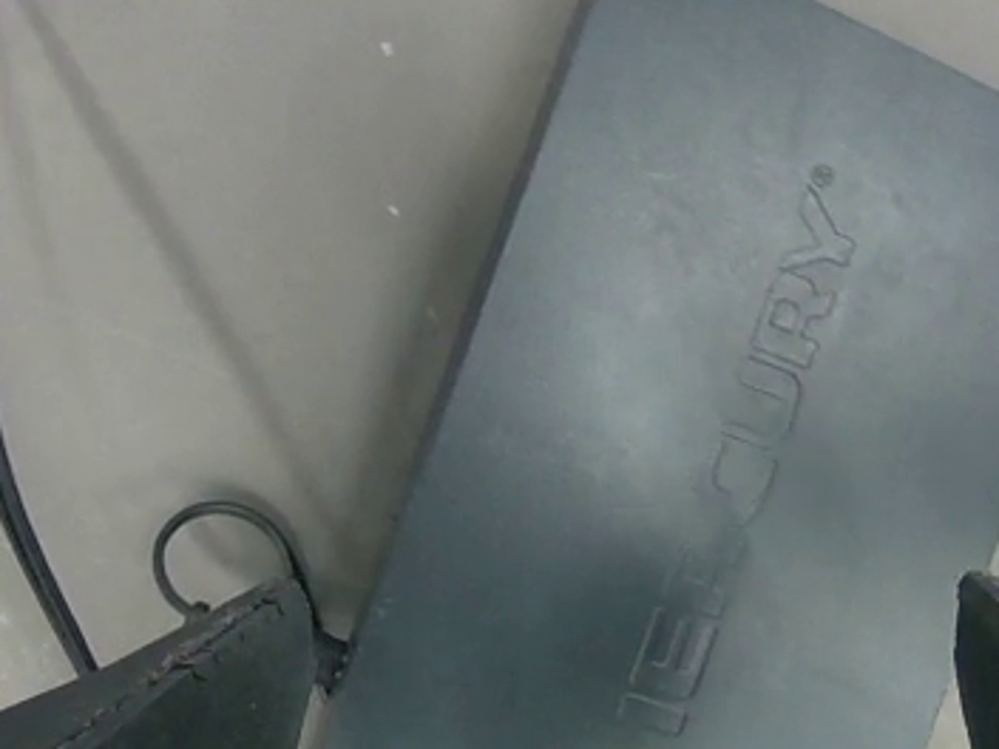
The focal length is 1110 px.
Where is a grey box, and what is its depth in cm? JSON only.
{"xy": [756, 364], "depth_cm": 18.2}
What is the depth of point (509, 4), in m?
0.195
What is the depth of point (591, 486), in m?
0.177
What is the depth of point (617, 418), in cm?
17.7
